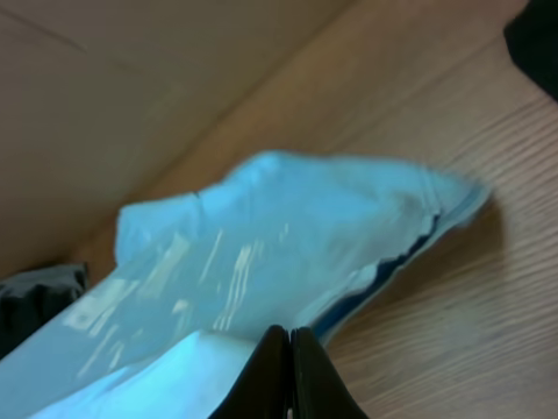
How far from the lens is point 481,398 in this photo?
0.381 metres

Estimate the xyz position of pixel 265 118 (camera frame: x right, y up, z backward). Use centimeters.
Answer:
(-2.0, 13.9, -57.4)

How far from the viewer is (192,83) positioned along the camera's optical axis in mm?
533

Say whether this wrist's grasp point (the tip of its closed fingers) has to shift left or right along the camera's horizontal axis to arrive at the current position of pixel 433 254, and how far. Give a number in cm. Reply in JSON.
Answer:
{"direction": "right", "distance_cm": 17.2}

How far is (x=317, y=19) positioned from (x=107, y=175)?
416 millimetres

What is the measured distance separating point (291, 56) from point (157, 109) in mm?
212

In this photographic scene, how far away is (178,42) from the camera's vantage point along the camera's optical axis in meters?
0.465

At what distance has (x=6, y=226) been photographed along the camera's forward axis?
0.646 metres

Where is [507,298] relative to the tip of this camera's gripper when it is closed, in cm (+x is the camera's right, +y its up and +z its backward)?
(23.1, -5.6, -28.1)

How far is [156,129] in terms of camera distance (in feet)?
1.922

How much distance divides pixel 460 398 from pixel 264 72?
1.618 feet

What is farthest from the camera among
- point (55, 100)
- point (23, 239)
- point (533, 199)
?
point (23, 239)

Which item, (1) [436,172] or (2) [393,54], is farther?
(2) [393,54]

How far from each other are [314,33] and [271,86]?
0.321 ft

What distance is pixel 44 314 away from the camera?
0.729 metres

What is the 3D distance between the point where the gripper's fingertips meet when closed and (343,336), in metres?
0.405

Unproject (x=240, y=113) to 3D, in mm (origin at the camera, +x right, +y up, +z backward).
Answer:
(-62, 153, -604)

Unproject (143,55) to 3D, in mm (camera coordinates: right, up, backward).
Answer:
(-165, 189, -463)

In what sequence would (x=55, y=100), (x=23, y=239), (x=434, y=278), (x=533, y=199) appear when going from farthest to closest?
(x=23, y=239) > (x=55, y=100) > (x=434, y=278) > (x=533, y=199)

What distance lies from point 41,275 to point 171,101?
0.504 meters

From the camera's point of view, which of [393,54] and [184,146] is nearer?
[393,54]

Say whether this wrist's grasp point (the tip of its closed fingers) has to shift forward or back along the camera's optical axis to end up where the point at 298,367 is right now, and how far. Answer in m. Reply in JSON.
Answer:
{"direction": "back", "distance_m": 0.025}

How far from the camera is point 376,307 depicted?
1.481 feet

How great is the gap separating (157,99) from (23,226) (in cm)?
35.8

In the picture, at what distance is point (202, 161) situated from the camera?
64.1 centimetres

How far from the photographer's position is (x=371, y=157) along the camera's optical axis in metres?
0.473
